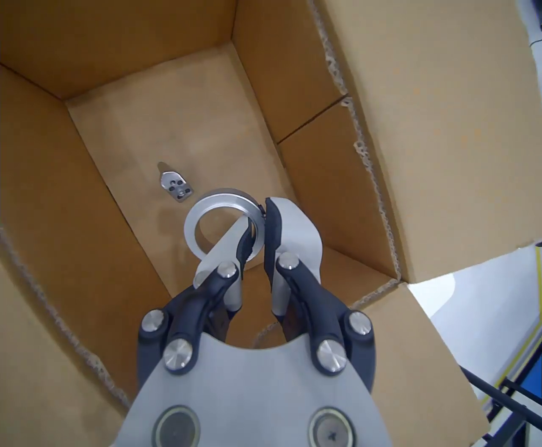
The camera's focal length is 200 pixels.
whats closer to the camera the box located at (381, 106) or the spot at (136, 81)
a) the box located at (381, 106)
b) the spot at (136, 81)
a
How much distance separates the camera from the spot at (47, 237)?
a) 59 mm
b) 130 mm
b
Distance of the spot at (330, 277) from the lens?
a) 988 mm
b) 103 mm
c) 219 mm
d) 465 mm
c
Now determine: the spot at (44, 167) or the spot at (378, 100), which is farther from the camera?
a) the spot at (378, 100)
b) the spot at (44, 167)
b
The spot at (225, 167) — depth?
a) 271 mm
b) 382 mm
a
